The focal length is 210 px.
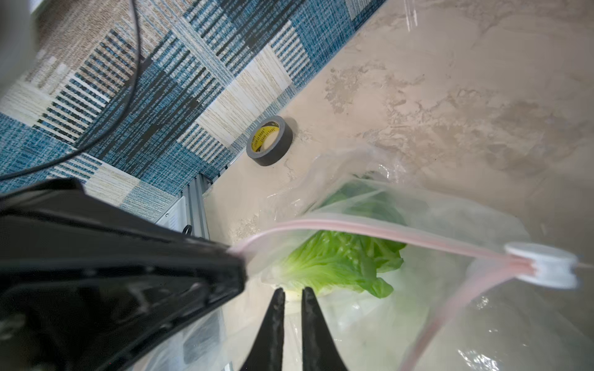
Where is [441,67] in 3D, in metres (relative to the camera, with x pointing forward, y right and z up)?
(0.324, 0.230, 0.168)

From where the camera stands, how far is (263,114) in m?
0.59

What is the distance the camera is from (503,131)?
0.793 ft

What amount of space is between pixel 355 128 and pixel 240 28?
0.34 metres

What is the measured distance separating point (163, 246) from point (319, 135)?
361 millimetres

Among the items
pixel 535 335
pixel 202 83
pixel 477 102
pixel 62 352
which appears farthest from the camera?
pixel 202 83

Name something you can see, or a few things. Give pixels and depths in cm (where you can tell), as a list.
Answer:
- bagged chinese cabbage (341, 260)
- zip-top bag (449, 321): 19.3 cm

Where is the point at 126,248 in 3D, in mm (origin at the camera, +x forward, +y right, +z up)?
(70, -56, -20)

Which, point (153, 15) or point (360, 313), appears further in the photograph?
point (153, 15)

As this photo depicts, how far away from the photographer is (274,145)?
1.370 ft

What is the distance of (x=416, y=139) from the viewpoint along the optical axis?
0.966ft

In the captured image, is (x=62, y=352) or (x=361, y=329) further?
(x=361, y=329)

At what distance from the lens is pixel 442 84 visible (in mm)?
311

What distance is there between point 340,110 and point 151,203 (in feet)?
1.89

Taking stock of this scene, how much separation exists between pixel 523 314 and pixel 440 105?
0.24 meters

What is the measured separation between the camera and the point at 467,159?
0.814 feet

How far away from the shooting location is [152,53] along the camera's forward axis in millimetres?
423

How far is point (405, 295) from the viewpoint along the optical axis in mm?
223
